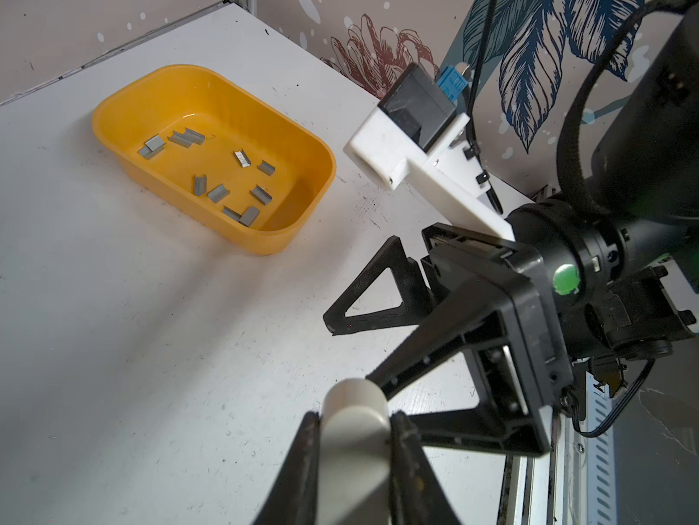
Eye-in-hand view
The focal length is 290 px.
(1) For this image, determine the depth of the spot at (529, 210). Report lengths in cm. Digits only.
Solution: 16.4
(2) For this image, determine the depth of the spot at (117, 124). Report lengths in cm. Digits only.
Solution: 33.0
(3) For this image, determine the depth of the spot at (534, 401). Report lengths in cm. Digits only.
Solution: 10.5
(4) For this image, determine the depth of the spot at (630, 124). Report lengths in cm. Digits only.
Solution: 12.2
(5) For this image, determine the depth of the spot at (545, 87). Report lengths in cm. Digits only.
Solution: 47.7
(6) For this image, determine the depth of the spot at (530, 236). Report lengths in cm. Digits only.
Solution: 15.1
